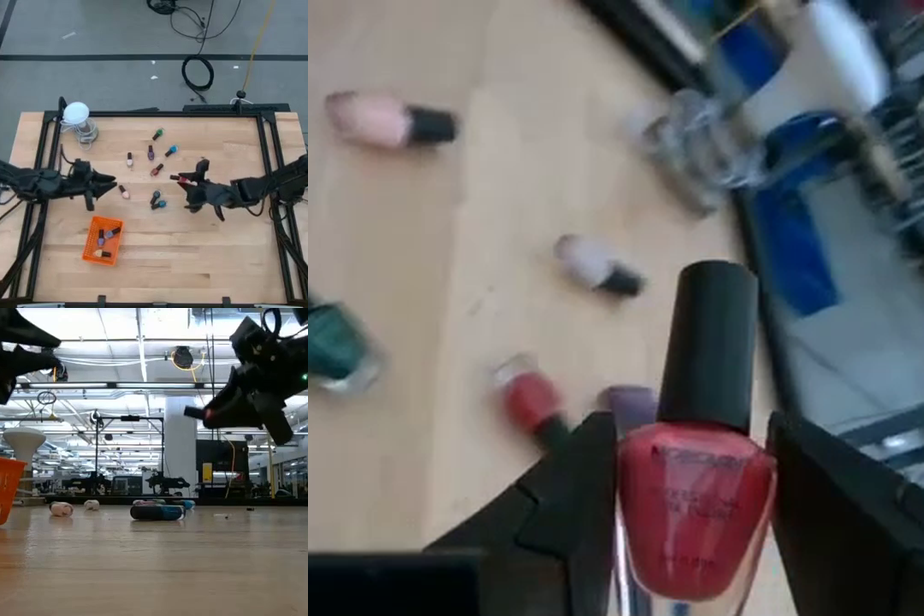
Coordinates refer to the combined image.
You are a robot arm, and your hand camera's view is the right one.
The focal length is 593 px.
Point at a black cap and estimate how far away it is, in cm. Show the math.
Location: (708, 344)
Endpoints: (671, 338), (754, 349)
Apparent size = √((754 - 671)² + (349 - 338)²) = 84 px
Physical size ≈ 1.4 cm
Depth = focal length × physical size / apparent size = 593 × 1.4 / 84 = 9.9 cm
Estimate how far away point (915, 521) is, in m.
0.064
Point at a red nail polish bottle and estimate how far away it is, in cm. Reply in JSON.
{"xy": [694, 498], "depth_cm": 8.6}
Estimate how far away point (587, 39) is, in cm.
50.0
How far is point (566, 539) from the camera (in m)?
0.061
